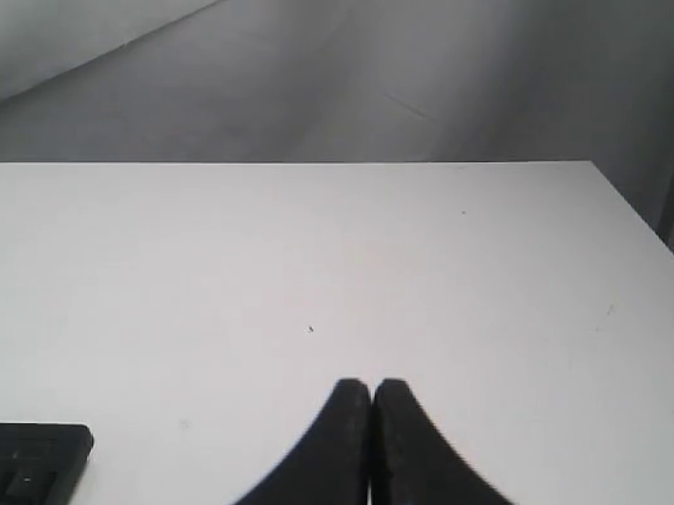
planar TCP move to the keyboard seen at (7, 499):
Left: 15.6cm, down: 11.3cm.
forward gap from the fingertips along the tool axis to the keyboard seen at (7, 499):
12.9cm.
